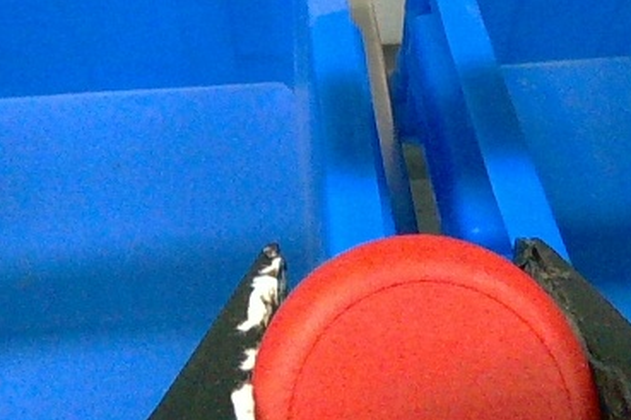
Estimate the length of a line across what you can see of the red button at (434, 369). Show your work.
Actual size ≈ 3.4 cm
Edges: (255, 369), (590, 369)
Size in pixels = 590 - 255 = 335 px
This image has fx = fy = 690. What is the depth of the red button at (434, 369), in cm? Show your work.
Distance from the camera = focal length · actual size / size in pixels = 690 · 3.4 / 335 = 7.0 cm
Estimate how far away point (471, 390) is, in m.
0.068
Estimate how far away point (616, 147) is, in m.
0.414
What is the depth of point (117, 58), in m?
0.406
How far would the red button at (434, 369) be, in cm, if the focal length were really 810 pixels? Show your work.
Distance from the camera = focal length · actual size / size in pixels = 810 · 3.4 / 335 = 8.2 cm
